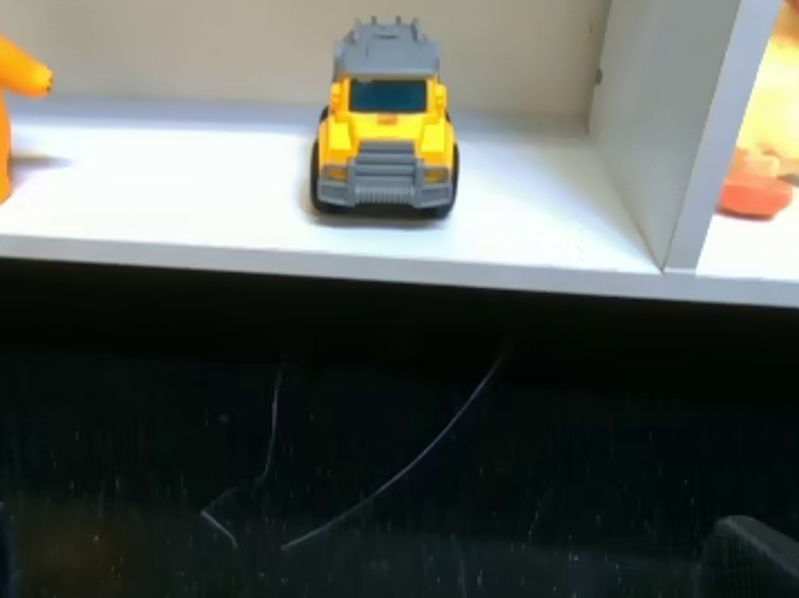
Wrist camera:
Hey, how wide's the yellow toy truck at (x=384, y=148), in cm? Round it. 5
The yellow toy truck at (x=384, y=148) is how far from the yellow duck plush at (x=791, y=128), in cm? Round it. 19
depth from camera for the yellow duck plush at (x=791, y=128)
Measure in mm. 325
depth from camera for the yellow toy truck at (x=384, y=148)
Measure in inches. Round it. 11
